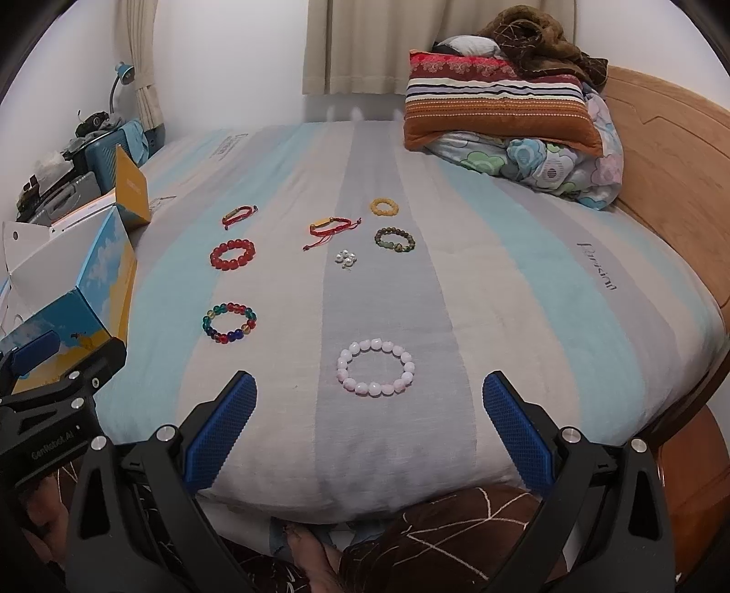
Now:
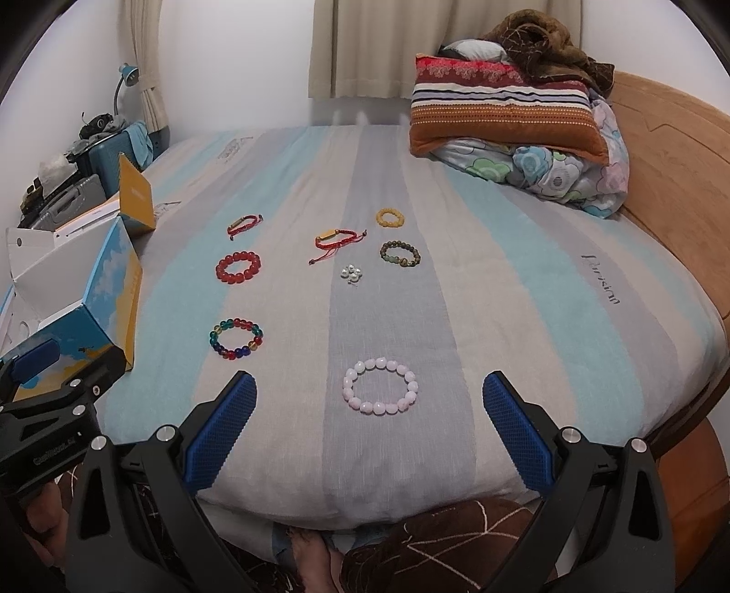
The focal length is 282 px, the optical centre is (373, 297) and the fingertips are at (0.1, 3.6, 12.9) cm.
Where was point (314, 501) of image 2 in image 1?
[307, 489]
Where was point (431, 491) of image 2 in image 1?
[429, 478]
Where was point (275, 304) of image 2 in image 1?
[268, 290]
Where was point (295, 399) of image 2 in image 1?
[287, 383]
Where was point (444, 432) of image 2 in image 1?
[441, 415]
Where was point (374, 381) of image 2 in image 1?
[369, 362]
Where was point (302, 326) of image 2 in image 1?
[295, 310]
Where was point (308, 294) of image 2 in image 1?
[301, 280]
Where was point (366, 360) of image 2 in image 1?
[361, 341]
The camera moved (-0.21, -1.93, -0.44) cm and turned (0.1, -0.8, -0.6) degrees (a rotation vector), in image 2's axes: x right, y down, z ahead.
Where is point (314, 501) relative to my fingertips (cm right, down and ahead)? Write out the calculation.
In image 1: (307, 489)
Lens distortion: too large to triangulate
Estimated depth ≈ 21.1 cm
Right of the camera ≈ -5.6 cm
Down from the camera ≈ 19.2 cm
Offset = (right, down, depth) − fingertips = (-5.6, 19.2, 21.1) − (0.1, 3.6, 12.9) = (-5.7, 15.6, 8.2) cm
Would the fingertips close on that exact spot? no
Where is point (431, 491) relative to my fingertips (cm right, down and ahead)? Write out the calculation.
In image 1: (429, 478)
Lens distortion: too large to triangulate
Estimated depth ≈ 21.8 cm
Right of the camera ≈ 5.5 cm
Down from the camera ≈ 18.5 cm
Offset = (right, down, depth) − fingertips = (5.5, 18.5, 21.8) − (0.1, 3.6, 12.9) = (5.4, 14.9, 8.9) cm
Would the fingertips close on that exact spot? no
